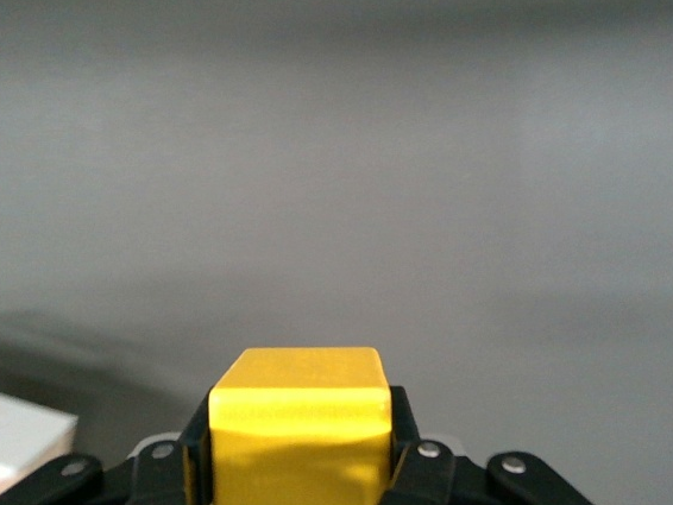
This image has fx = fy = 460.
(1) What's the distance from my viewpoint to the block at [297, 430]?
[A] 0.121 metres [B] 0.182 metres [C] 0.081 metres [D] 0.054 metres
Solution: [A] 0.121 metres
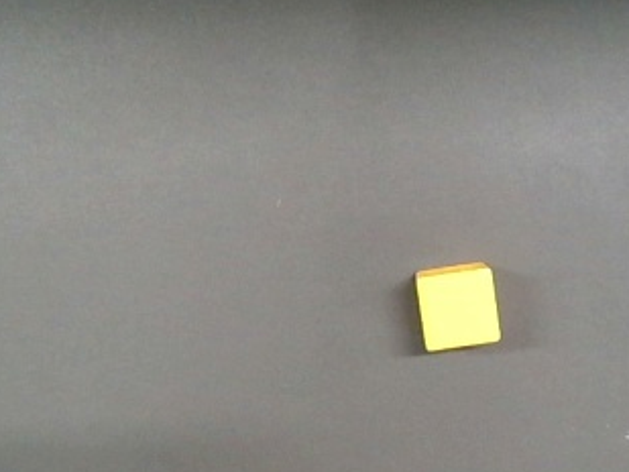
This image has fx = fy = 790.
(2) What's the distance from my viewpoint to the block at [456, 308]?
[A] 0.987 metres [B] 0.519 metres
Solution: [B] 0.519 metres
